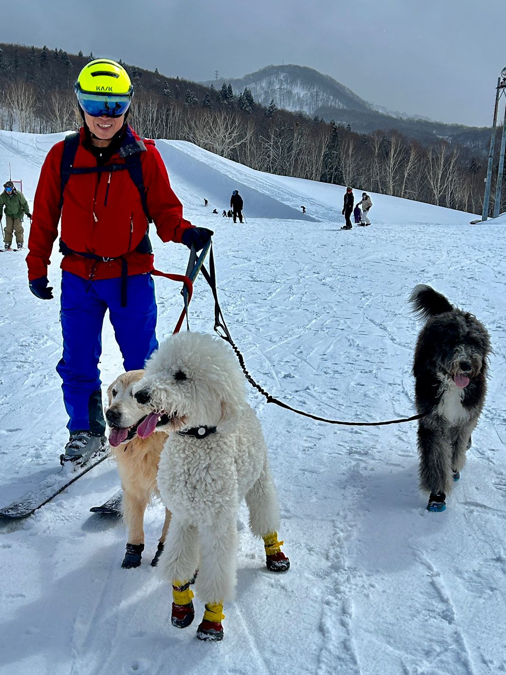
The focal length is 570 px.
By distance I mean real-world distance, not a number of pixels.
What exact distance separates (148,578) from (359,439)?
7.21ft

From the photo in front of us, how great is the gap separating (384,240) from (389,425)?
14555 mm

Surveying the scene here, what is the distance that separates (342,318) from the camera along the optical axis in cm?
862

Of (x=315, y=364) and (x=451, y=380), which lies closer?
(x=451, y=380)

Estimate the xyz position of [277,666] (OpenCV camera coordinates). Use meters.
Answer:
(0.10, 1.30, 2.20)

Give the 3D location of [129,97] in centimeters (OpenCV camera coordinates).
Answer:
(-72, -140, 335)

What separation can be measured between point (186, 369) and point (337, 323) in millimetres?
6286

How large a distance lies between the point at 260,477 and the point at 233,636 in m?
0.72

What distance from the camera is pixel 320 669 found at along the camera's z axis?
7.12 feet

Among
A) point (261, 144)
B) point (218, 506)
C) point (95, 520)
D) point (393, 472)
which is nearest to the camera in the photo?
point (218, 506)

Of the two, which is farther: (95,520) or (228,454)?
(95,520)

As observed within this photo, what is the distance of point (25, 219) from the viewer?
20.3 m

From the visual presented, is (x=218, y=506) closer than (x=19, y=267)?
Yes

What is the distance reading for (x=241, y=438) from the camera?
2550 millimetres

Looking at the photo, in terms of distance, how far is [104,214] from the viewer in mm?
3316

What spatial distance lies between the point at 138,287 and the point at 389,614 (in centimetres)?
226

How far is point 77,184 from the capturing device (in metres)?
3.31

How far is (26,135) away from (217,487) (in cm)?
5291

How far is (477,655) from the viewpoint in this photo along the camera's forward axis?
2208 mm

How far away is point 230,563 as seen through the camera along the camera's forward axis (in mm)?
2372

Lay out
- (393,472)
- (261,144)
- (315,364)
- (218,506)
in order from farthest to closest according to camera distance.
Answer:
(261,144) > (315,364) > (393,472) > (218,506)

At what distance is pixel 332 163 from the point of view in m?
70.2

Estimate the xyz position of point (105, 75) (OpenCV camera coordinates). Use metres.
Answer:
(-0.82, -1.45, 3.18)
